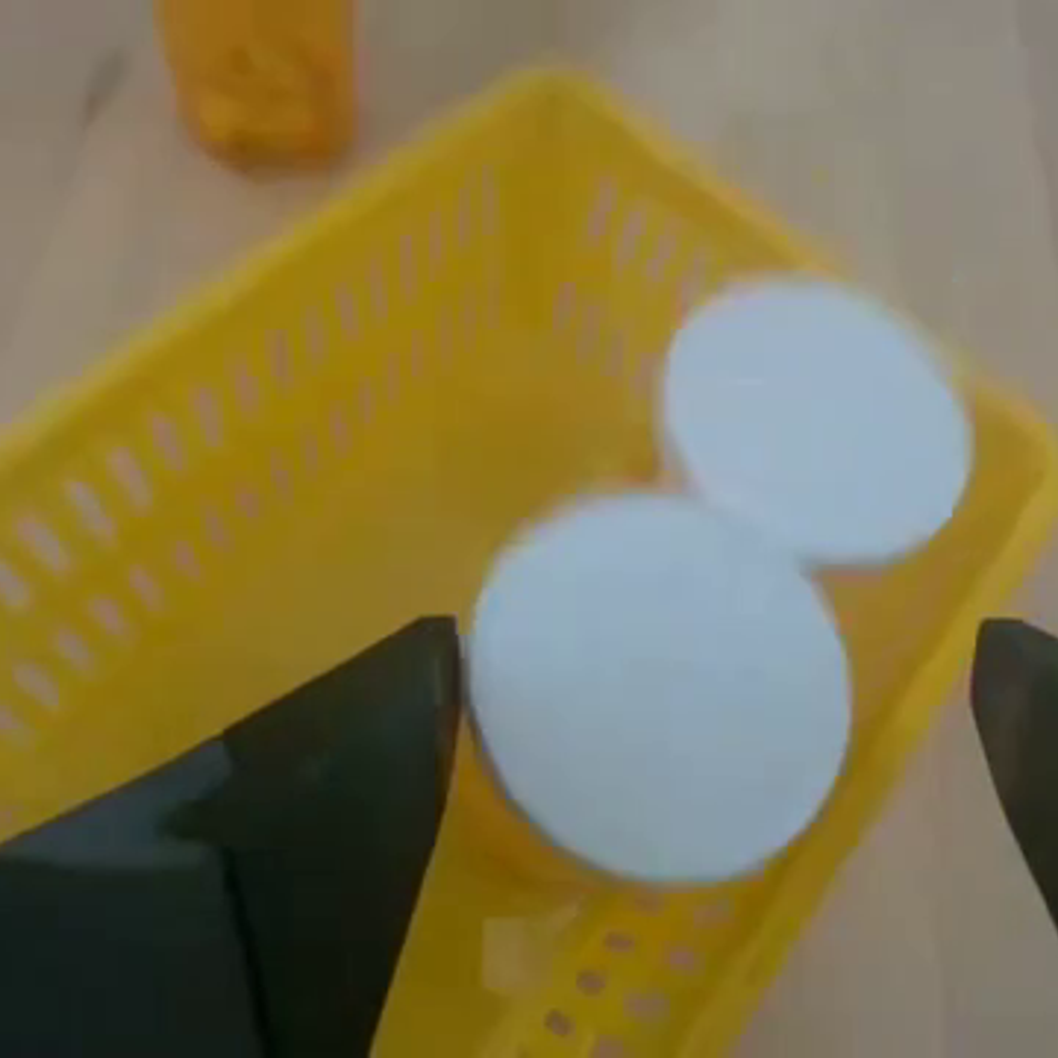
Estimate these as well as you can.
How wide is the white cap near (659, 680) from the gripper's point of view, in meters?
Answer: 0.043 meters
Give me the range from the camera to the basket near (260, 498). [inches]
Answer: 6.4 inches
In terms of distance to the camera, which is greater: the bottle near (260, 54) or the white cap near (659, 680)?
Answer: The bottle
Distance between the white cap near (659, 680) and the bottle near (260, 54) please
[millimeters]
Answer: 158 millimeters
